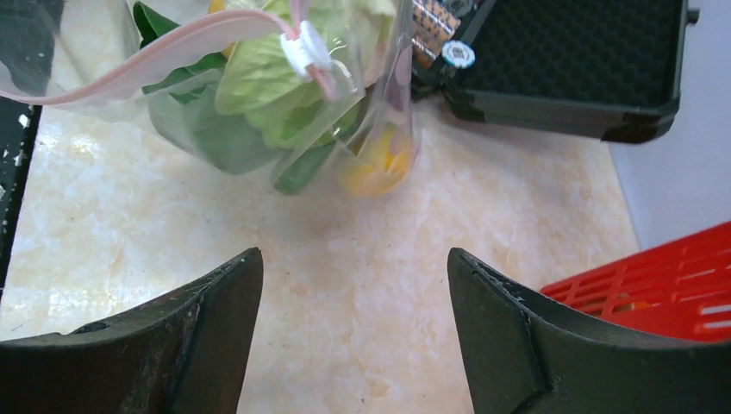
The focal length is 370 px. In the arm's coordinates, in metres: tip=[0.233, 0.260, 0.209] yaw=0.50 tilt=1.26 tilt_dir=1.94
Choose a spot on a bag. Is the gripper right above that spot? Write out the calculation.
Bag: at (265, 81)
Going straight down, the gripper lands at: (268, 310)
Gap right in the picture ≈ -0.043 m
Gap up in the picture ≈ 0.072 m
Picture right, in the arm's axes = (cos(yaw), sin(yaw)) = (cos(0.50), sin(0.50)) = (0.878, 0.479)
Picture up, in the arm's axes = (-sin(yaw), cos(yaw)) = (-0.479, 0.878)
Move = gap right · picture right + gap up · picture up = -0.043 · (0.878, 0.479) + 0.072 · (-0.479, 0.878) = (-0.072, 0.043) m
Target = tip + move = (0.233, 0.260) + (-0.072, 0.043) = (0.161, 0.303) m
Distance to move = √((-0.072)² + 0.043²) = 0.084 m
Lined up (within 0.02 m)? 0.084 ≥ 0.02, so no
